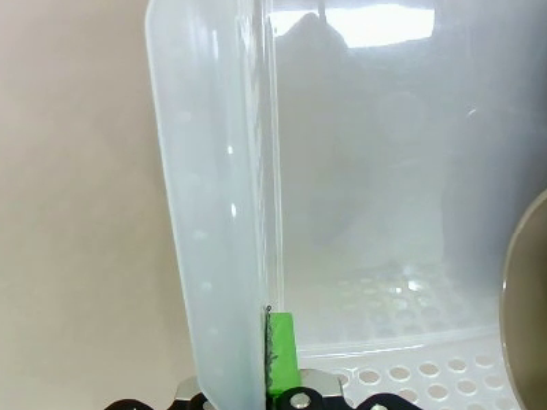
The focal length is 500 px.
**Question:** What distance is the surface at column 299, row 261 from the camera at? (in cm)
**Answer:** Roughly 20.1 cm.

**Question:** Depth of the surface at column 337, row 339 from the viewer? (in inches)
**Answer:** The depth is 8.6 in.

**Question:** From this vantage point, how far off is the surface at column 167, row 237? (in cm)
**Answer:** Maybe 20.0 cm.

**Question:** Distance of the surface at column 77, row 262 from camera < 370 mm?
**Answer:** Yes.

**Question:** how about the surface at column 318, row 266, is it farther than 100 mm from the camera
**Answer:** Yes.

